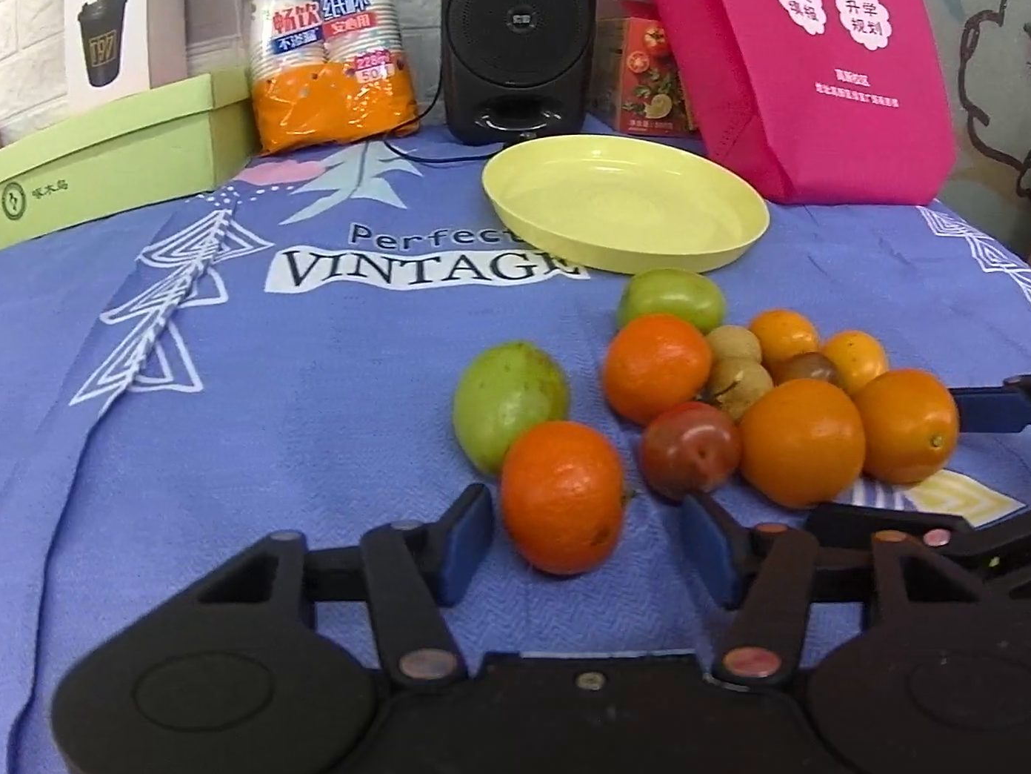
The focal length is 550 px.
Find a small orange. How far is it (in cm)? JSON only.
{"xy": [564, 497], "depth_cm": 13.2}
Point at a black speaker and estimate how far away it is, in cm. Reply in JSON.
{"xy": [520, 13], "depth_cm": 37.3}
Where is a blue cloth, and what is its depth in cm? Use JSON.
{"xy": [272, 399], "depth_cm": 18.6}
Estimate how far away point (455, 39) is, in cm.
37.5
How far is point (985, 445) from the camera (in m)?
0.194
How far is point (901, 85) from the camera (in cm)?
43.1
